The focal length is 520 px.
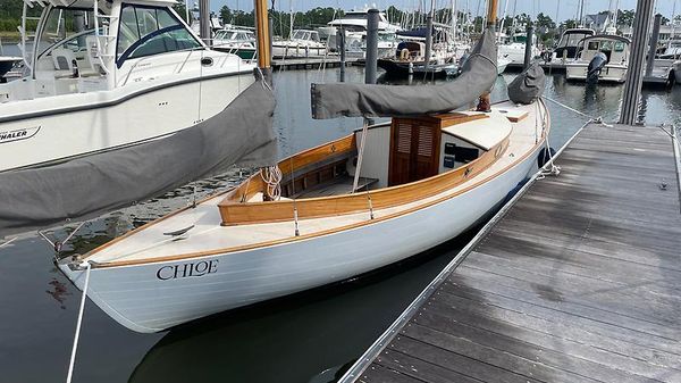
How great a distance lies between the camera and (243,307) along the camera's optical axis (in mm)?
5648

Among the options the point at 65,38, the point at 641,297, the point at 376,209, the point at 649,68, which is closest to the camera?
the point at 641,297

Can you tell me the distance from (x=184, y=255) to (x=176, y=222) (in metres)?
1.08

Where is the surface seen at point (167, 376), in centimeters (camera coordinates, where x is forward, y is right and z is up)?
(525, -174, -186)

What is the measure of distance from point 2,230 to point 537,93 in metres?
12.2

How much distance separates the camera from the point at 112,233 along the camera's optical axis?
27.9 feet

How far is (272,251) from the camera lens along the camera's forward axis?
5238 mm

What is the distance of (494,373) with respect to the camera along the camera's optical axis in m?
3.80

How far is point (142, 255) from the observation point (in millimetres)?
4914

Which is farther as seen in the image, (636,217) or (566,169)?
(566,169)

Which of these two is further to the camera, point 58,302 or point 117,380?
point 58,302

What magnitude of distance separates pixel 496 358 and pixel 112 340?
4031mm

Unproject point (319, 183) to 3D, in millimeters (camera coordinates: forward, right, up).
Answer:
(8031, -322, 122)

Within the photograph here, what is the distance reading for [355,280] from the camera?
648cm

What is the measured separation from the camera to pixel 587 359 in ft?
12.9

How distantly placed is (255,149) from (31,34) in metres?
12.1

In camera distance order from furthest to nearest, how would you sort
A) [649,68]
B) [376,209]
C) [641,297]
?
[649,68] > [376,209] > [641,297]

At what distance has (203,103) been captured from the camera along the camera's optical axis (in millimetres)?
11992

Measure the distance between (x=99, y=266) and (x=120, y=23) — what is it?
7.84 metres

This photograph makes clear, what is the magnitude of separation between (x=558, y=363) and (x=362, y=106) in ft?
11.0

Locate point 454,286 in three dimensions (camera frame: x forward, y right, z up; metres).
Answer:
(5.02, 1.09, -0.91)

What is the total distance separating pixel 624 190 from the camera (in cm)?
796

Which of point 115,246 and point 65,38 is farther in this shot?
point 65,38
